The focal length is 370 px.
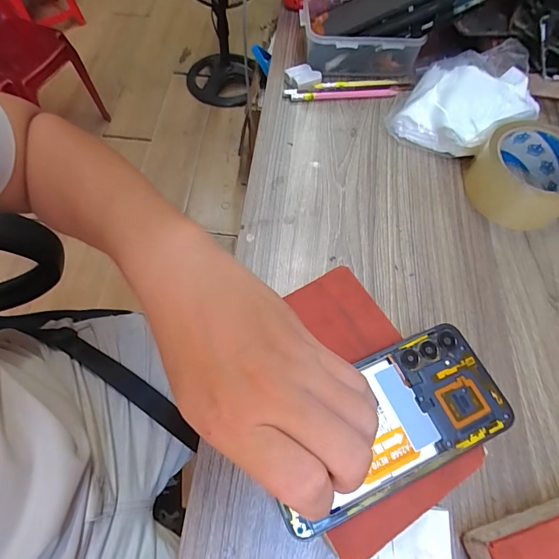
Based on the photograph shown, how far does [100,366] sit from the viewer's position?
1.376 feet

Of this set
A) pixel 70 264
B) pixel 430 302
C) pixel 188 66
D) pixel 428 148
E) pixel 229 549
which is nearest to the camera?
pixel 229 549

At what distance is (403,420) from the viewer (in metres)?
0.235

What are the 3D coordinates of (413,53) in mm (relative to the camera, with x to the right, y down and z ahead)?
(153, -259, 424)

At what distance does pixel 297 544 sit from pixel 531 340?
9.61 inches

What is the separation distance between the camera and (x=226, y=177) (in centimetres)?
130.0

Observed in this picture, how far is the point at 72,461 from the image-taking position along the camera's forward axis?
308mm

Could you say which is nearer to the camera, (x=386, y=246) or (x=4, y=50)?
(x=386, y=246)

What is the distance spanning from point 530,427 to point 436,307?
0.111m

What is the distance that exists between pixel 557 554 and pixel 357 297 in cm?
18.7

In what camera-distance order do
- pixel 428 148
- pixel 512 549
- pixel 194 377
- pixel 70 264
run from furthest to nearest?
pixel 70 264 > pixel 428 148 > pixel 512 549 > pixel 194 377

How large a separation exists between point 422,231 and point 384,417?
0.194 meters

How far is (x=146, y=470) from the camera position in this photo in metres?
0.410

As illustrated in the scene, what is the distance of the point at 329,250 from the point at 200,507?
22.6cm

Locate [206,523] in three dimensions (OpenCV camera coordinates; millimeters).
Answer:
(-48, 161, 245)

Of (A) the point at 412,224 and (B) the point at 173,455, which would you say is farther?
(B) the point at 173,455

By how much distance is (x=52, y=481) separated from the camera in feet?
0.947

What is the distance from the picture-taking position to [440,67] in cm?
41.6

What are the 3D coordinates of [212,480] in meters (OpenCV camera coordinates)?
(-0.046, 0.139, 0.257)

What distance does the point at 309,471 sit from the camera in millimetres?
161

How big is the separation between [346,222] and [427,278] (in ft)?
0.297

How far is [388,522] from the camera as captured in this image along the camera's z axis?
217 millimetres

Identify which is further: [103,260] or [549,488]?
[103,260]
